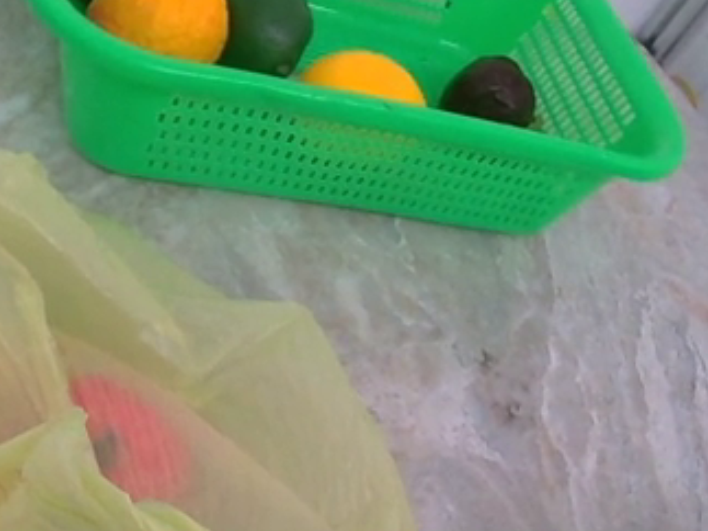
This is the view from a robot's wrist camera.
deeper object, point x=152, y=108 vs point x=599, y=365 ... point x=599, y=365
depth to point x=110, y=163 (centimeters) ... 43.7
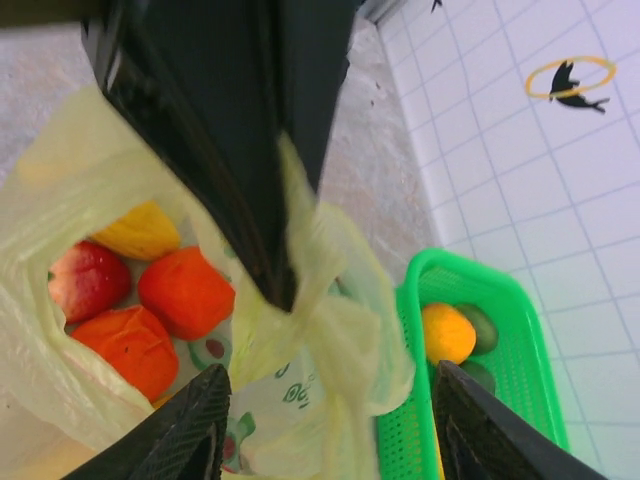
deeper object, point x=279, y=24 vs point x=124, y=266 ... point x=124, y=266
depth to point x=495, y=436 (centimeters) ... 6.2
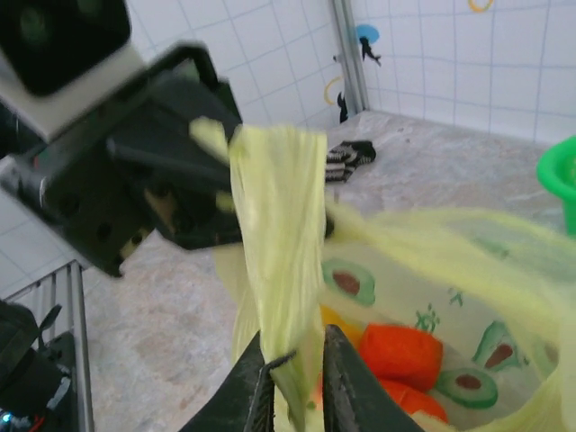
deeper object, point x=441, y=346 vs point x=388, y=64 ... point x=388, y=64
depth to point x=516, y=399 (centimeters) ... 28.1
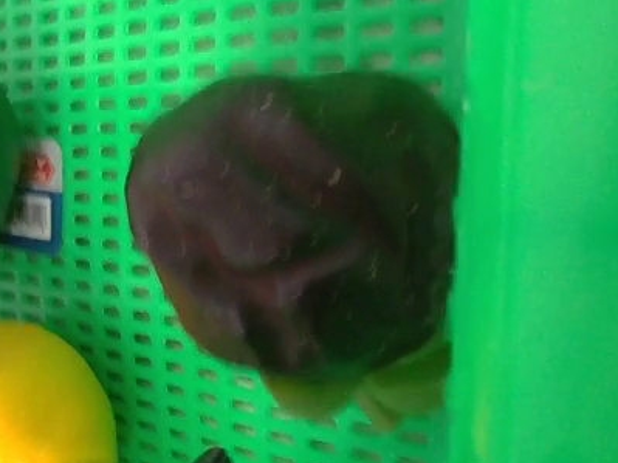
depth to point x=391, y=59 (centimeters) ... 13.8
